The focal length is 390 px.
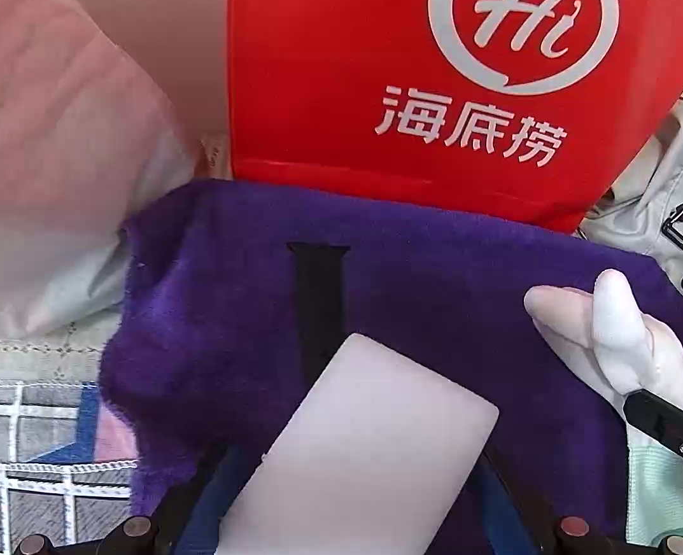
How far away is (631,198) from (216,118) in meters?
0.278

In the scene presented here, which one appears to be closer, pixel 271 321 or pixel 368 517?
pixel 368 517

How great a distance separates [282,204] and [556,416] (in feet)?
0.601

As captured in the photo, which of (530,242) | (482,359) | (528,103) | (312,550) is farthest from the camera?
(530,242)

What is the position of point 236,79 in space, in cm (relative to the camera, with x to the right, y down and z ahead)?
(-4.4, -8.5, 14.6)

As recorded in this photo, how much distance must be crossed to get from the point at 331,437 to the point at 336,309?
0.103 m

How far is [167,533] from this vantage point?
0.062 metres

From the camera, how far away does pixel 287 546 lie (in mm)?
78

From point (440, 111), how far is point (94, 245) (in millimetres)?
158

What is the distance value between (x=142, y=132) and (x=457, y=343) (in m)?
0.183

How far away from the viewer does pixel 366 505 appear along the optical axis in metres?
0.083

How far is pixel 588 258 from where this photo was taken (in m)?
0.225

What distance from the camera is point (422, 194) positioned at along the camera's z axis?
203 millimetres

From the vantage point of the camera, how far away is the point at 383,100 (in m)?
0.157

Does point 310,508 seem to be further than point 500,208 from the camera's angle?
No

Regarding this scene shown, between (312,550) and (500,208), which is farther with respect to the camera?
(500,208)

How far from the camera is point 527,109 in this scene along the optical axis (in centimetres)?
15.7

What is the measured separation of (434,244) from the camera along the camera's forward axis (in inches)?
8.26

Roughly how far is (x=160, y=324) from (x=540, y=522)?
0.142 meters

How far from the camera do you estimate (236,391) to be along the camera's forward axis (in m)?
0.147

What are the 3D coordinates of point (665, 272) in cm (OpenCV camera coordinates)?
(26.2, -1.9, 23.9)

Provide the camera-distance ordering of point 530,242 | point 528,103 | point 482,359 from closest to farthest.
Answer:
point 528,103
point 482,359
point 530,242

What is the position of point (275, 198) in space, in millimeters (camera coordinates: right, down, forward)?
(-32, -40, 190)
